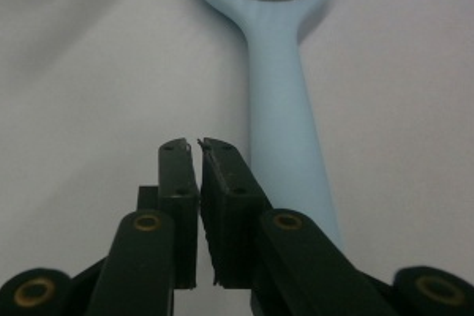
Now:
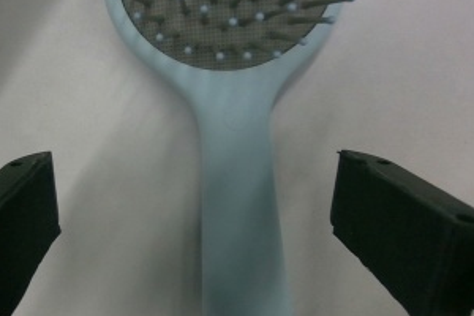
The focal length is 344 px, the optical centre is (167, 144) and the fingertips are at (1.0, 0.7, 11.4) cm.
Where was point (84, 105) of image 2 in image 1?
[157, 37]
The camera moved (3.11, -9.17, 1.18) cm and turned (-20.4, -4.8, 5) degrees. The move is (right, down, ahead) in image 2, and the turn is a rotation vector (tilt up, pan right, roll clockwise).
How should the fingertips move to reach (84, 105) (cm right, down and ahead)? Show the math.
Match in image 1: (157, 37)
Lens distortion: small
Without the rotation = (157, 37) rotated by (20.4, 4.8, -5) degrees = (170, -121)
Shift in y = -121 - 105 = -226 px
Pixels from centre = -121 - 144 = -265 px
Depth = (focal length · move down - pixels from centre · move ahead) / shift = (344 · (-9.17) - (-265) · 1.18) / (-226) = (-3154.48 - (-312.7)) / (-226) = -2841.78 / (-226) = 12.6 cm
Right of the camera = (x - centre x) · depth / focal length = (84 - 167) · 12.6 / 344 = -3.0 cm
Down from the camera = (y - centre y) · depth / focal length = (105 - 144) · 12.6 / 344 = -1.4 cm
Offset = (right, down, depth) - fingertips = (-3.0, -1.4, 12.6) - (1.0, 0.7, 11.4) = (-4.0, -2.1, 1.2) cm
Between the fingers? no
